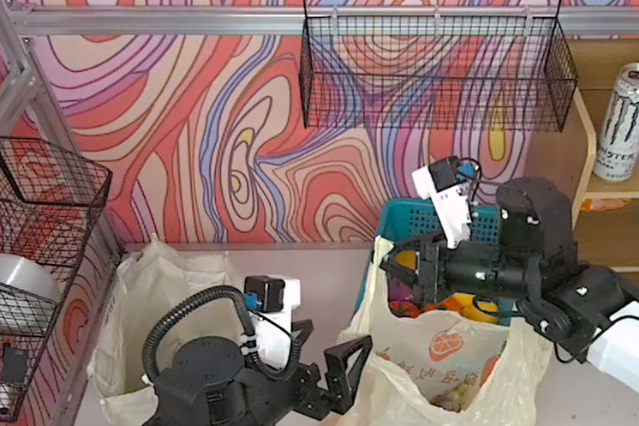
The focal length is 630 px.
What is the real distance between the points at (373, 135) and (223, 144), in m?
0.27
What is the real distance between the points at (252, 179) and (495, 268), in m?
0.67
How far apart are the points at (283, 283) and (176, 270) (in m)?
0.37
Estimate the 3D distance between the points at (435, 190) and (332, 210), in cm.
58.2
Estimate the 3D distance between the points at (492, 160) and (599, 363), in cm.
66.5
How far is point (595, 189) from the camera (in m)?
0.86
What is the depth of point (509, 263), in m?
0.64
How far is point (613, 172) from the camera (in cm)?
85.6
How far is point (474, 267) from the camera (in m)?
0.65
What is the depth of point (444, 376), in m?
0.94
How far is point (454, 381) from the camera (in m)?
0.95
